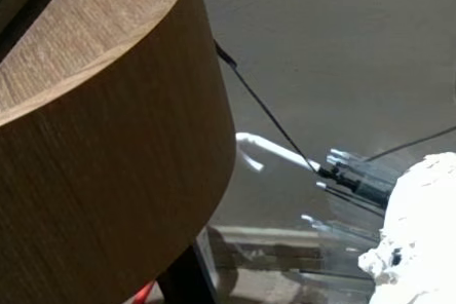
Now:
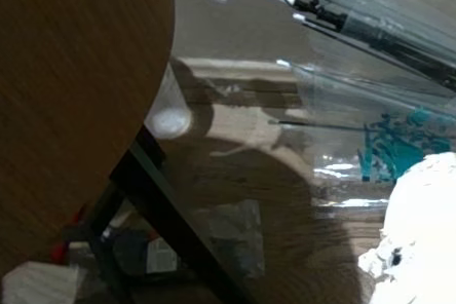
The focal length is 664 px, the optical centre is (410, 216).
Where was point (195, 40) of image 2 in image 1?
[230, 210]
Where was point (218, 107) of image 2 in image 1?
[242, 271]
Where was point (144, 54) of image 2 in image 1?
[215, 169]
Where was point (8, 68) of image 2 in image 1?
[132, 154]
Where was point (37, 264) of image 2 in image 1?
out of view
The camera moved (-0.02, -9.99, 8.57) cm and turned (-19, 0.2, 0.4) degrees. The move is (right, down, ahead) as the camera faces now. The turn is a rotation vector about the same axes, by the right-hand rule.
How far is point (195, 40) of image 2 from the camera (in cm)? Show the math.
In image 1: (230, 210)
Lens distortion: small
With the camera's turn undone = (230, 210) rotated by (19, -0.2, -0.4) degrees = (216, -18)
Shift in y = -18 - 40 = -58 px
Pixels from centre = -18 - 216 = -234 px
Depth = (focal length × move down - pixels from centre × move ahead) / shift = (664 × (-9.99) - (-234) × 8.57) / (-58) = (-6633.36 - (-2005.38)) / (-58) = -4627.98 / (-58) = 79.8 cm
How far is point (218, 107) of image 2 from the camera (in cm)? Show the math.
In image 1: (242, 271)
Lens distortion: small
With the camera's turn undone = (242, 271) rotated by (19, -0.2, -0.4) degrees = (234, 48)
Shift in y = 48 - 107 = -59 px
Pixels from centre = 48 - 216 = -168 px
Depth = (focal length × move down - pixels from centre × move ahead) / shift = (664 × (-9.99) - (-168) × 8.57) / (-59) = (-6633.36 - (-1439.76)) / (-59) = -5193.6 / (-59) = 88.0 cm
